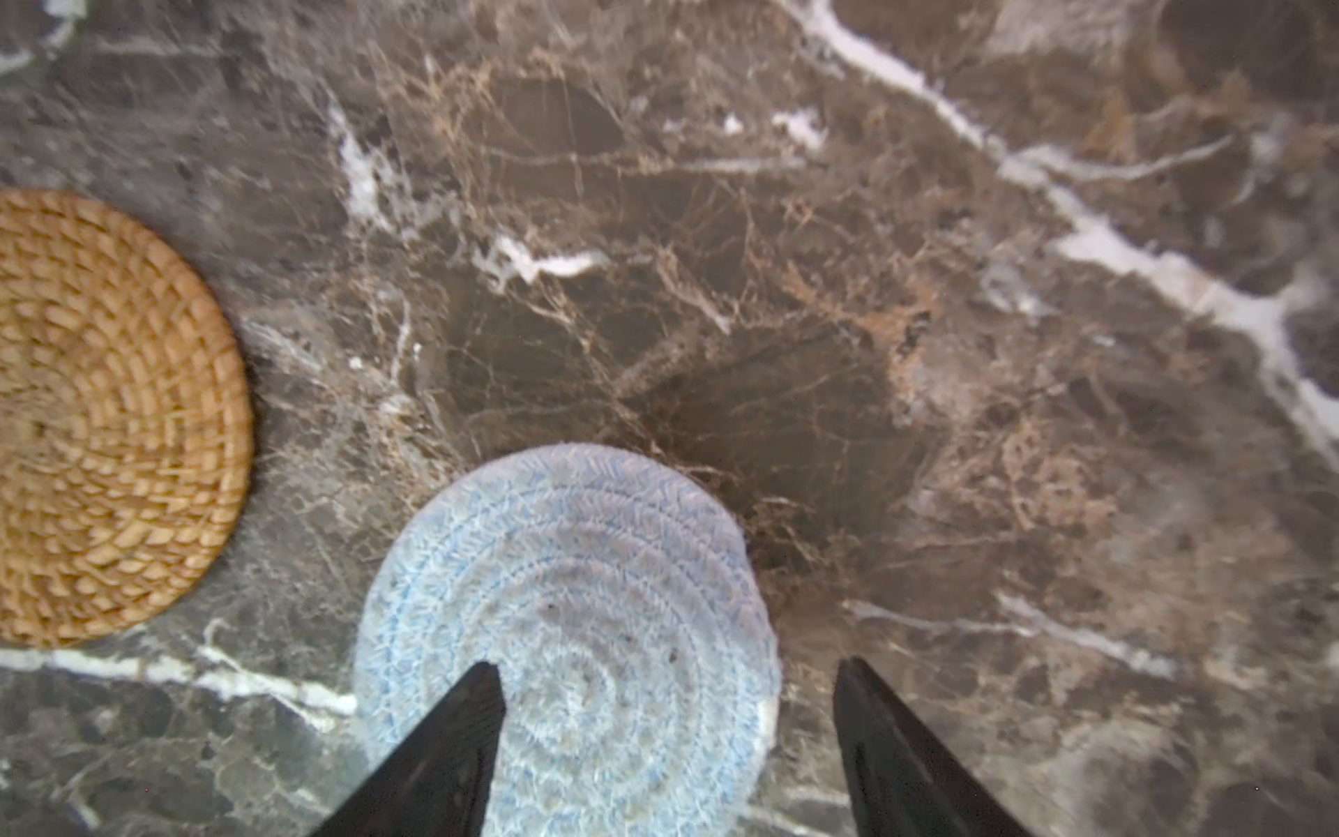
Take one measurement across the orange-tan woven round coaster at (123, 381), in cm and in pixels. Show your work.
True size ≈ 9.6 cm
Opposite edges: (126, 216), (126, 626)
Apparent size = 626 - 216 = 410 px
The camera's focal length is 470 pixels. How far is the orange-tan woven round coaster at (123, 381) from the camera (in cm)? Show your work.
Depth = focal length × true size / apparent size = 470 × 9.6 / 410 = 11.0 cm
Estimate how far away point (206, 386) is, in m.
0.12
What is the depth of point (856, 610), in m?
0.12
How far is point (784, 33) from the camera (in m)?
0.11
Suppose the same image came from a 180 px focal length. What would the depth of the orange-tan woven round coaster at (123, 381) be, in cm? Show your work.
Depth = focal length × true size / apparent size = 180 × 9.6 / 410 = 4.2 cm
